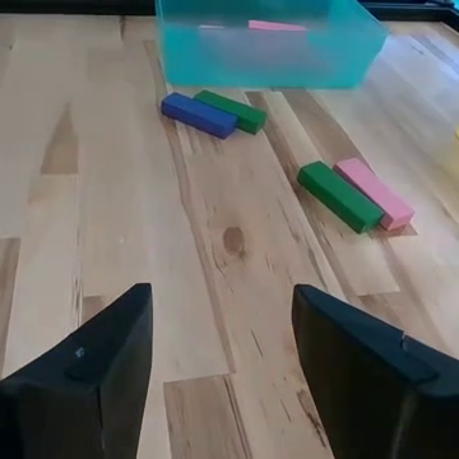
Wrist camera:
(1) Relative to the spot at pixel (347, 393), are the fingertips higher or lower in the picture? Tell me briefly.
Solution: The fingertips are higher in the picture.
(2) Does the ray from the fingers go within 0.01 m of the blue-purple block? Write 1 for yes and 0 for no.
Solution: 0
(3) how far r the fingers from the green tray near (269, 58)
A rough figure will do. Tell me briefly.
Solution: 0.41 m.
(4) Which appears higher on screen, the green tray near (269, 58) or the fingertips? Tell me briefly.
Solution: In the shot, the green tray near (269, 58) appears higher than the fingertips.
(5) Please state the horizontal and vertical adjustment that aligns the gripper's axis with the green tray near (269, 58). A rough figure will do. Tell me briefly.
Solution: You'd move 0.07 m right and 0.07 m up.
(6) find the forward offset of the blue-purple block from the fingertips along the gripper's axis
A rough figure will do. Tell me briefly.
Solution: The blue-purple block: 0.32 m.
